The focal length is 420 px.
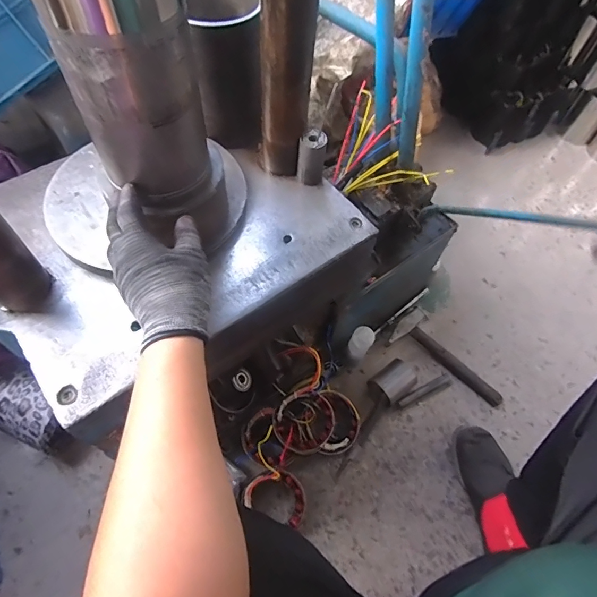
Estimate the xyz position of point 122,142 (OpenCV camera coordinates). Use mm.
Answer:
(-171, -152, 402)

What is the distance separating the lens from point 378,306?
89.1cm

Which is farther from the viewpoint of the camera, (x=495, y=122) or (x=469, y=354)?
(x=495, y=122)

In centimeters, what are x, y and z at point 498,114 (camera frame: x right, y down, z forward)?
(64.3, -59.1, 134.2)

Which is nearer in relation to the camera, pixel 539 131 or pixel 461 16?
pixel 461 16

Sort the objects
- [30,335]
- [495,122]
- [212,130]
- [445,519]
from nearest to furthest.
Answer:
[30,335] < [212,130] < [445,519] < [495,122]

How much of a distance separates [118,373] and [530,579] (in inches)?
17.08

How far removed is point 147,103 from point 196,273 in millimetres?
157

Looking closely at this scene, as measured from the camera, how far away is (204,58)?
53.4 cm

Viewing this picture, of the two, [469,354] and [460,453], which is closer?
[460,453]

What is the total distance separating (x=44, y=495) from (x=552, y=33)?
5.614 ft

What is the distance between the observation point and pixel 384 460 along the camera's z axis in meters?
0.86

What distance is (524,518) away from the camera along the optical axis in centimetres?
67.1

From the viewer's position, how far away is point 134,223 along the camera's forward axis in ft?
1.32

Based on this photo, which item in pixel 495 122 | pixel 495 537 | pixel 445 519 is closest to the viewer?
pixel 495 537

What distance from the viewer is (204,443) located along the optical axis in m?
0.34

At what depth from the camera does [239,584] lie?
302mm

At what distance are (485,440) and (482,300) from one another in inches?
14.53

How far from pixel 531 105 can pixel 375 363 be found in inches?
37.99

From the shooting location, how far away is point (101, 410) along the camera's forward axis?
451mm

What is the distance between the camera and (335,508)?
0.81 m

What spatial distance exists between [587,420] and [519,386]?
1.536 feet

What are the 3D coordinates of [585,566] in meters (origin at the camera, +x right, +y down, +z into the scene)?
(0.235, 0.219, 0.344)
